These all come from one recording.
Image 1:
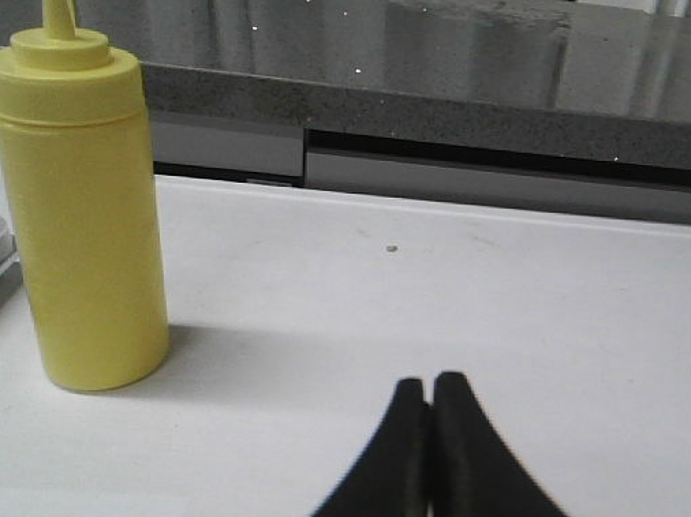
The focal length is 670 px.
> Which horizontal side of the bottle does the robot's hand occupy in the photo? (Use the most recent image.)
right
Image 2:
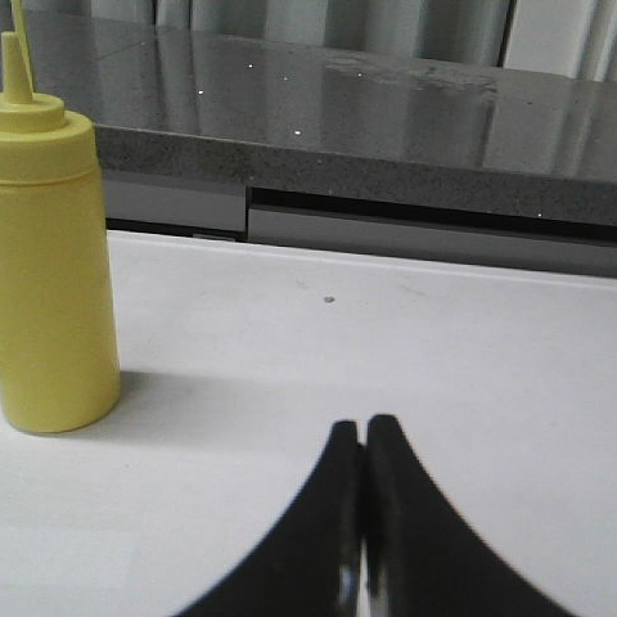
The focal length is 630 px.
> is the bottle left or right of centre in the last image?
left
